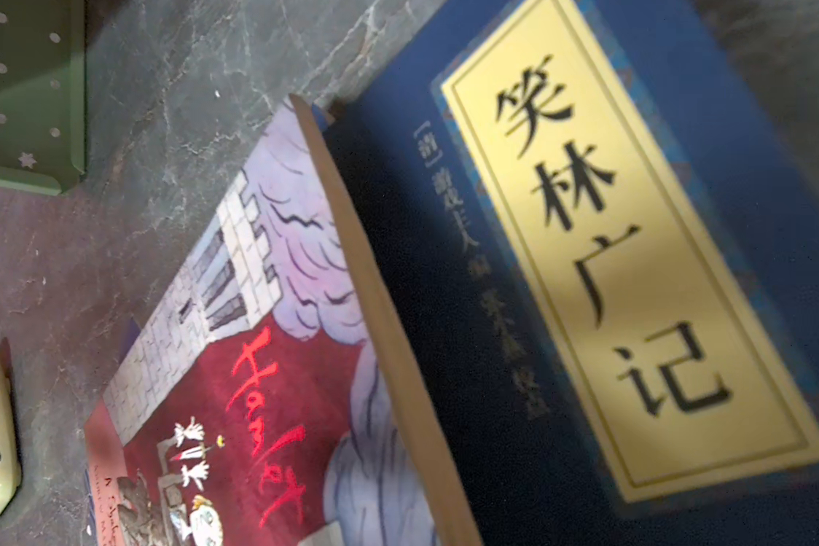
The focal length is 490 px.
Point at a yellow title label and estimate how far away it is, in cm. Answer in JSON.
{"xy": [699, 415], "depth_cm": 8.1}
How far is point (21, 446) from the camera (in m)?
0.41
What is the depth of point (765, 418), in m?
0.08
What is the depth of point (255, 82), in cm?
20.1
